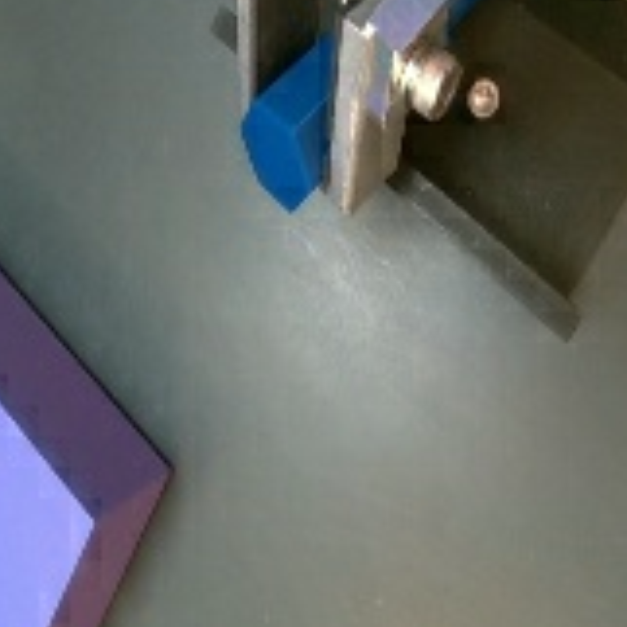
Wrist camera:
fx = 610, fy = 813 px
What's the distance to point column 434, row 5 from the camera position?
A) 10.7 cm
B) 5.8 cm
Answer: A
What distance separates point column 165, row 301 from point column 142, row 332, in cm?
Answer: 1.5 cm.
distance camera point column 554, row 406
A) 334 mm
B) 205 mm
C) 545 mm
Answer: B
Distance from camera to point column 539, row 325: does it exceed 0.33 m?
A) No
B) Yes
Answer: A
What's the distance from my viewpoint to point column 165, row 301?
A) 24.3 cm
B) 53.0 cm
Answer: A
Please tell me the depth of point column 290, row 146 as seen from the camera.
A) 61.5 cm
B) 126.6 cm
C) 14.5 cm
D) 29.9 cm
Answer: C
